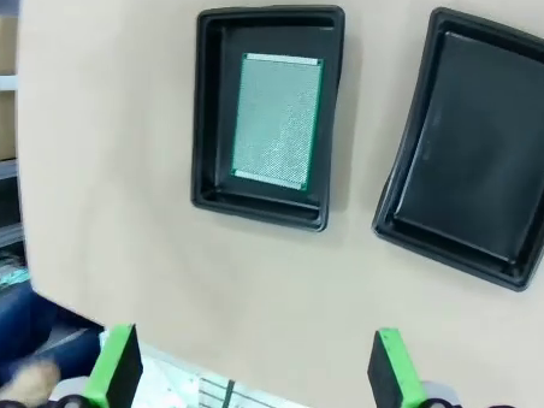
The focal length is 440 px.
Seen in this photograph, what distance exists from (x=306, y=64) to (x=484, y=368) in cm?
32.5

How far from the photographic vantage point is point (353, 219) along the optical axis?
382mm

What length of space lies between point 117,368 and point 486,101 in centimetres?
32.2

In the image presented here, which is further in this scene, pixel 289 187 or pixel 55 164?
pixel 55 164

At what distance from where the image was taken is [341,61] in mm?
330

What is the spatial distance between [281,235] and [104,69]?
0.29 m

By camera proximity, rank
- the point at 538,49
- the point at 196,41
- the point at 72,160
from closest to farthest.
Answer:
1. the point at 538,49
2. the point at 196,41
3. the point at 72,160

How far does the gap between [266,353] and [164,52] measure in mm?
344

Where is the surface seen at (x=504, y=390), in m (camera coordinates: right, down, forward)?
(0.225, 0.175, 0.344)

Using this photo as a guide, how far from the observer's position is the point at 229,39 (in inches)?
15.57

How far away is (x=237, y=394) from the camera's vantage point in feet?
2.20

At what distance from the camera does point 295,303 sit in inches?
16.72

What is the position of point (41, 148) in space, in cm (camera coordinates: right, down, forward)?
(-32.8, -8.2, 55.3)

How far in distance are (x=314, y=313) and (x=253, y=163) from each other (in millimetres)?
160

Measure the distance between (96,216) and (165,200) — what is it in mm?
122

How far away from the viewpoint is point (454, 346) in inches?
14.21

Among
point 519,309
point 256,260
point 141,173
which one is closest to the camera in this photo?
point 519,309

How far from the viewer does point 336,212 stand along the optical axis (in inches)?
15.30

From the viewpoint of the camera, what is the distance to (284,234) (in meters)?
0.41

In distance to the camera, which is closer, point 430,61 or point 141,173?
point 430,61

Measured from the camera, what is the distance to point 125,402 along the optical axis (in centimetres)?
12.2

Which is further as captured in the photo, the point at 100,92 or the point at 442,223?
the point at 100,92

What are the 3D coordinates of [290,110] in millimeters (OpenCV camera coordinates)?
(17, -85, 386)
